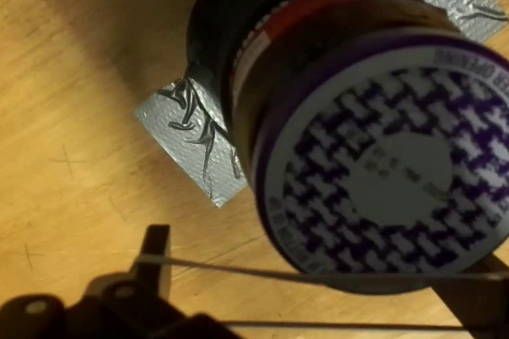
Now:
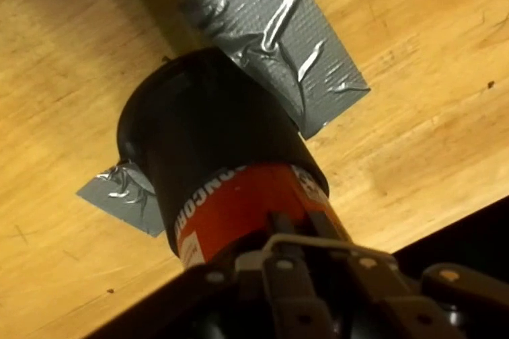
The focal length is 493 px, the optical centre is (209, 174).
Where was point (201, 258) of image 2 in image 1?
moved
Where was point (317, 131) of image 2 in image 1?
hidden
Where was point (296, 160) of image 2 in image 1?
moved
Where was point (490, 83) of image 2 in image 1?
out of view
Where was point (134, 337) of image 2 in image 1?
on the gripper
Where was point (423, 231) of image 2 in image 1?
out of view
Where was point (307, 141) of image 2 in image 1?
hidden
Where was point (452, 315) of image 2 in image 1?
on the gripper
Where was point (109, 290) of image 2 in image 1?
hidden
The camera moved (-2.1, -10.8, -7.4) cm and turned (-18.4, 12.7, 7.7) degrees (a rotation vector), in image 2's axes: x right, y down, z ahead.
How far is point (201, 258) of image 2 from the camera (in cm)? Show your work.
Same point in image 1: it moved, so can't triangulate
Estimated depth: about 18.4 cm
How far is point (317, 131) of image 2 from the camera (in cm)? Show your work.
Same point in image 1: hidden, so can't triangulate
Estimated depth: about 30.1 cm
